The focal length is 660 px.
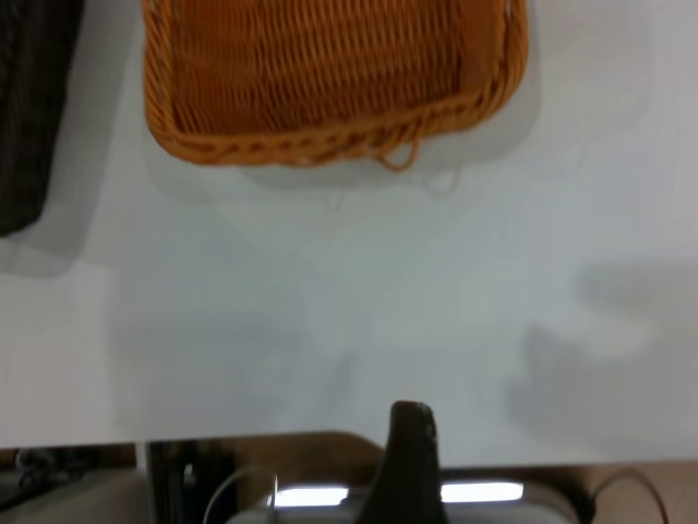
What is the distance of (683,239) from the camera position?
356mm

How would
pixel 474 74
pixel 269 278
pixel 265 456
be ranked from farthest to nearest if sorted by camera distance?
pixel 265 456, pixel 269 278, pixel 474 74

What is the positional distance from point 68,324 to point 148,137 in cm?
14.3

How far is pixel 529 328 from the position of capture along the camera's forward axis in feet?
1.238

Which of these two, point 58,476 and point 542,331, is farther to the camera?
point 58,476

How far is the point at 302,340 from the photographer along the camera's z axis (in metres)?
0.417

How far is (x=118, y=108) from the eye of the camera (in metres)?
0.459

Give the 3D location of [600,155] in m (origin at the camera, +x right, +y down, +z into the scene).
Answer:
(0.142, -0.062, 0.369)

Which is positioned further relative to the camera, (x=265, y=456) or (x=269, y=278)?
(x=265, y=456)

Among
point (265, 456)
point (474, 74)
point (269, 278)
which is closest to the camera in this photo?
point (474, 74)

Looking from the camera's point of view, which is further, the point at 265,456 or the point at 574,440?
the point at 265,456

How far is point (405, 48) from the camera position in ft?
1.306

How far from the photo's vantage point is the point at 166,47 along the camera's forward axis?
35.4 cm

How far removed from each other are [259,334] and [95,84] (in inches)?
8.30

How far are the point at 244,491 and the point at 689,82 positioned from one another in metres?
1.034

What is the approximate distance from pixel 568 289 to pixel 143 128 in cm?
29.4

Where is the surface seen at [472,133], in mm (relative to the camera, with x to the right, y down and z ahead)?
(76, -78, 389)

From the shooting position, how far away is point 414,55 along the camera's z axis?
39.5cm

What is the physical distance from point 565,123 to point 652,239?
0.079 m

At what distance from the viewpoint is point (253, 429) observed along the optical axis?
0.426 meters

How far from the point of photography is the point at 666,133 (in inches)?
14.18

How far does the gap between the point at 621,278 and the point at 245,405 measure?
238mm

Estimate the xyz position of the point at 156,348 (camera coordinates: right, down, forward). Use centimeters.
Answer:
(-12.5, 5.4, 44.6)
